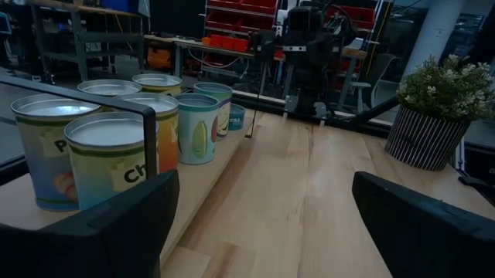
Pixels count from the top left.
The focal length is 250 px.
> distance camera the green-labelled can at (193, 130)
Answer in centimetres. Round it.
33 centimetres
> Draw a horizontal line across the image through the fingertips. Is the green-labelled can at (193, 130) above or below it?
above
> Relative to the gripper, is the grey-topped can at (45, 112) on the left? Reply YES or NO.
YES
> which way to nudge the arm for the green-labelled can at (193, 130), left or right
left
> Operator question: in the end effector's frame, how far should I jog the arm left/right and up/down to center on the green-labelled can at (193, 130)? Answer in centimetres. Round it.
left 8 centimetres and down 4 centimetres
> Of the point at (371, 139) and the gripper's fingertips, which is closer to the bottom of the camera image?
the gripper's fingertips
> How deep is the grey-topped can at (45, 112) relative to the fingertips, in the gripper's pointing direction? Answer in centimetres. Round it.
10 centimetres
